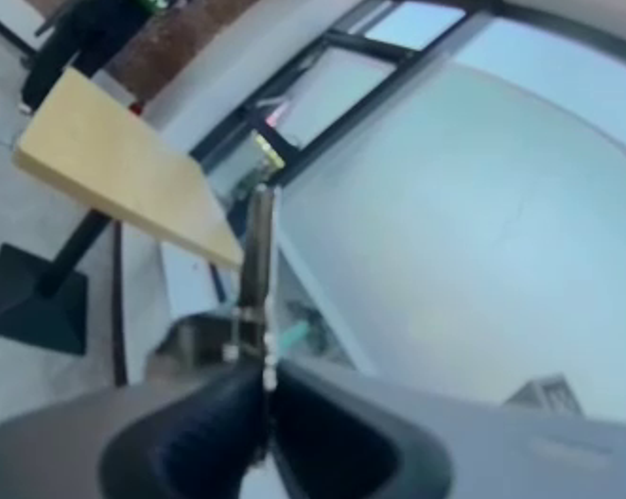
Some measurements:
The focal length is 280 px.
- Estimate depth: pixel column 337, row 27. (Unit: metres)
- The camera is 1.81 m from pixel column 337, row 27.
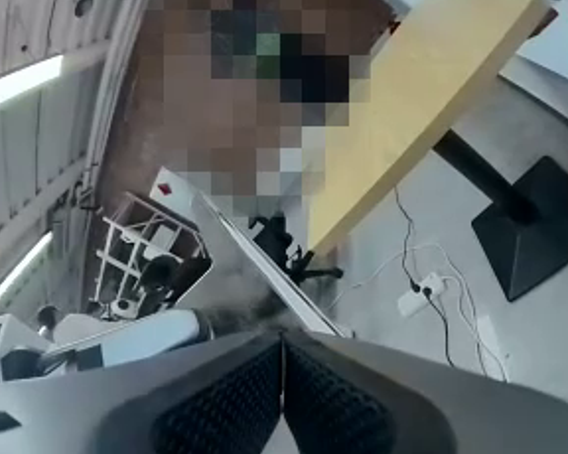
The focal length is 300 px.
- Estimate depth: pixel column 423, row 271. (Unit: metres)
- The camera is 1.27 m from pixel column 423, row 271.
